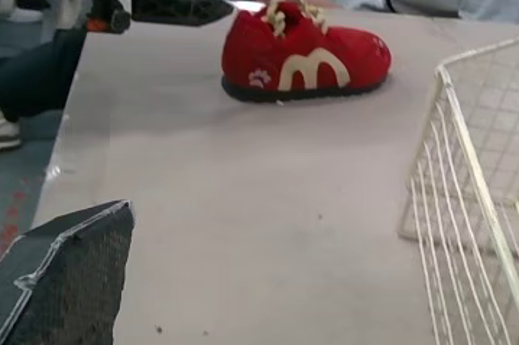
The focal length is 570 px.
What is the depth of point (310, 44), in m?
0.432
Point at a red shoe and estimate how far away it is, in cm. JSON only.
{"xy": [284, 57], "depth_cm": 42.9}
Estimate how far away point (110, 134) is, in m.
0.366
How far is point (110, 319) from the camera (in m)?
0.089
